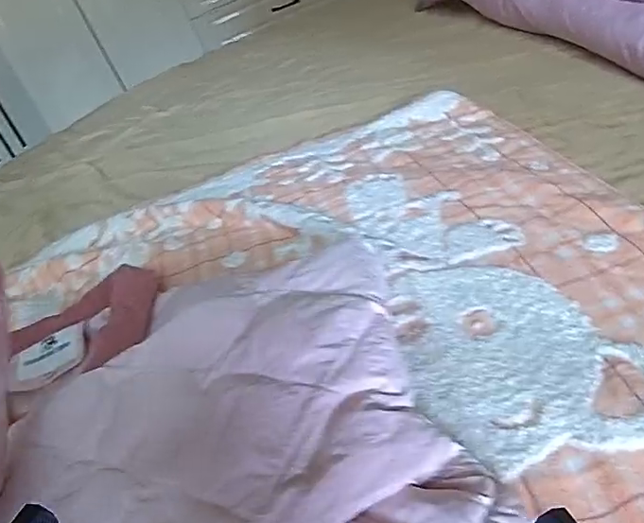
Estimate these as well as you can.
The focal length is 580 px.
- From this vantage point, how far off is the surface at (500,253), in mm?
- 405 millimetres
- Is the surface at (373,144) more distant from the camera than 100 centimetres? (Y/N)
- N
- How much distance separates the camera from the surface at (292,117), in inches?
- 32.3 inches
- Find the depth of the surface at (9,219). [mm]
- 1006 millimetres
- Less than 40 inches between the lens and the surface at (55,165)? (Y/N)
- N
